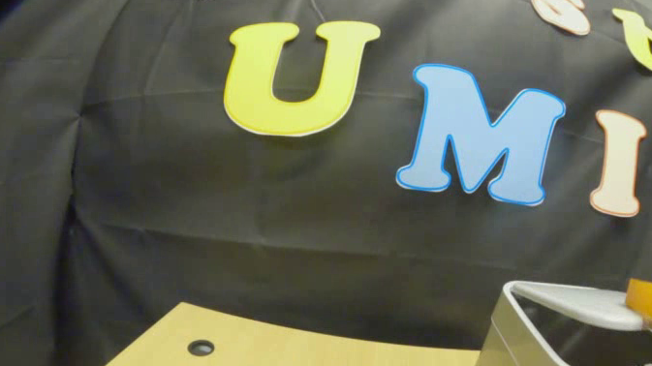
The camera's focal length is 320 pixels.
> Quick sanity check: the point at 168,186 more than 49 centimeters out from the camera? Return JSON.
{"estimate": true}
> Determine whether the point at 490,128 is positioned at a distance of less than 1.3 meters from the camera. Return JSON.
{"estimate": true}
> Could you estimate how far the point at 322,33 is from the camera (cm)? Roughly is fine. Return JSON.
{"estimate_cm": 68}
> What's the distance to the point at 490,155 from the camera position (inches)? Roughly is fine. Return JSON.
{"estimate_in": 24}
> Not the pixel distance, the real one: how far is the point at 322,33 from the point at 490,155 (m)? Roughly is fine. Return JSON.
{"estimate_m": 0.51}
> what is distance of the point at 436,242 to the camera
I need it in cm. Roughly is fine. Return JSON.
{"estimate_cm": 64}
